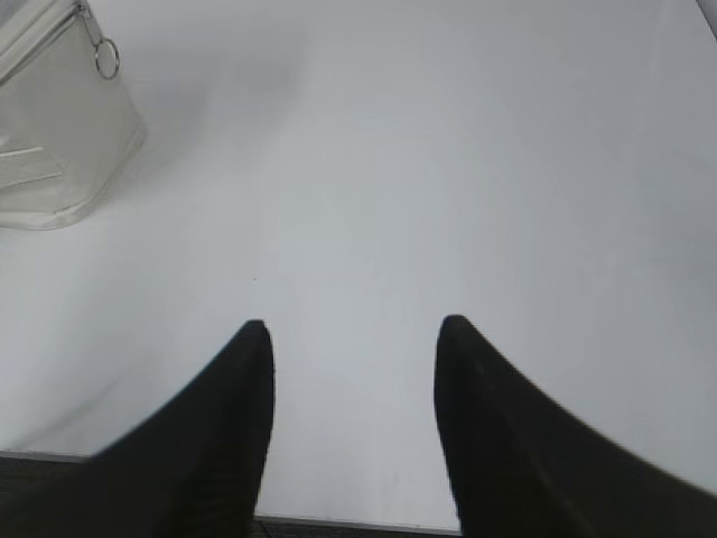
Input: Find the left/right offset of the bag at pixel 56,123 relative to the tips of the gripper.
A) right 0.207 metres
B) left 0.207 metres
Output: B
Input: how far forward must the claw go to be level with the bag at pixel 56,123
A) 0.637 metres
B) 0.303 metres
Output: B
